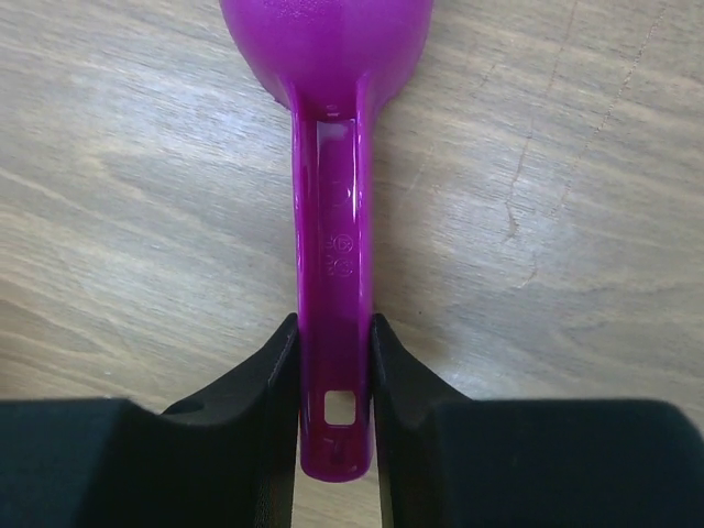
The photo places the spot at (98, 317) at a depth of 16.5cm.
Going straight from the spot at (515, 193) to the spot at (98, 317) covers 15.9cm.
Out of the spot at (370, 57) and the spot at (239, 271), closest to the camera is the spot at (370, 57).
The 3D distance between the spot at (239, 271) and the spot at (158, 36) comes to 8.2cm.
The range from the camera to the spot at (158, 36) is 14.1cm.
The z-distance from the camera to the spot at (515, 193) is 14.1cm.
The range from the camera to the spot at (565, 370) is 15.1cm.
